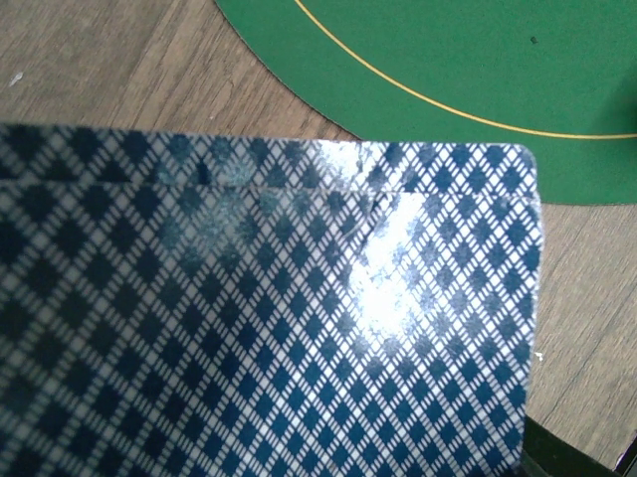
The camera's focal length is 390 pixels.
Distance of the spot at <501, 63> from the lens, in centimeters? Roughly 20.6 centimeters from the viewpoint.
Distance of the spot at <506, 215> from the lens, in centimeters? Roughly 5.2 centimeters from the viewpoint.
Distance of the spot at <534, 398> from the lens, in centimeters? Roughly 20.6 centimeters from the viewpoint.
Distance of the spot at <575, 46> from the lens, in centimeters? Roughly 20.4 centimeters from the viewpoint.
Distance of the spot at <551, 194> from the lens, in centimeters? Roughly 20.4 centimeters from the viewpoint.
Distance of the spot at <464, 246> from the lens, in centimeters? Roughly 5.2 centimeters from the viewpoint.
